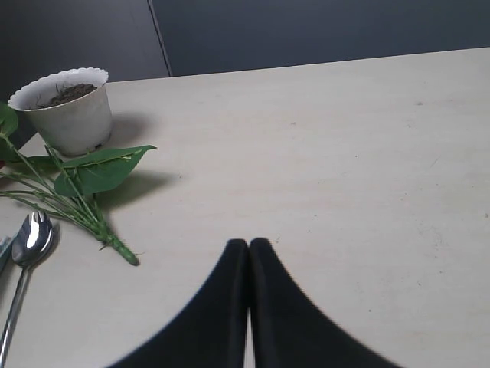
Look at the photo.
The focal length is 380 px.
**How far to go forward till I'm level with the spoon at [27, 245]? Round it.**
23 cm.

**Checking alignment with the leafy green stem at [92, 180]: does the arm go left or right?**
Left.

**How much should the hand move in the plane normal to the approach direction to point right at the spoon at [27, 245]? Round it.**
22 cm to the left, 14 cm down.

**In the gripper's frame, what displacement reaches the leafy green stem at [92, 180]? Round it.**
17 cm to the left, 9 cm down, 30 cm forward.

